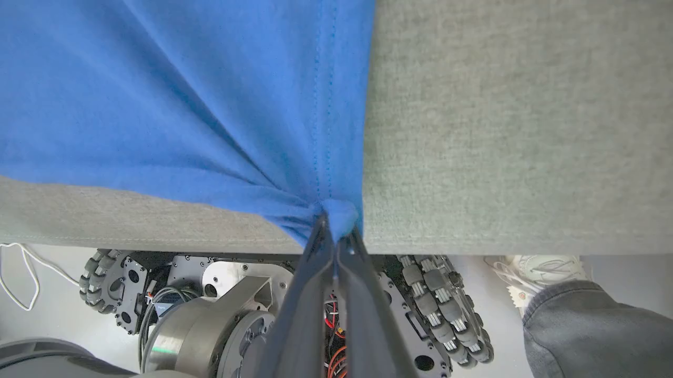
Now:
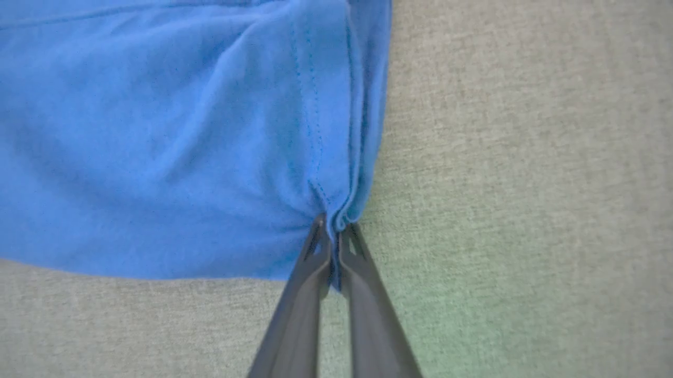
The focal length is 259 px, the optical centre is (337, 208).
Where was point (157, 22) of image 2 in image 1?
out of view
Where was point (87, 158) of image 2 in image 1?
out of view
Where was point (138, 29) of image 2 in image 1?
out of view
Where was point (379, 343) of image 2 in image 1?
on the gripper
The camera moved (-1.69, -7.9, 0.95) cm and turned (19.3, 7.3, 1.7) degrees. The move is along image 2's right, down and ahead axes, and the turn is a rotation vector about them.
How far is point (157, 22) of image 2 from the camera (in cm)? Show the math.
Same point in image 1: out of view, so can't triangulate
Estimated depth ≈ 9.8 cm
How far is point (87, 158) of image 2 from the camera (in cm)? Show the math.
Same point in image 1: out of view, so can't triangulate
Estimated depth ≈ 10.1 cm
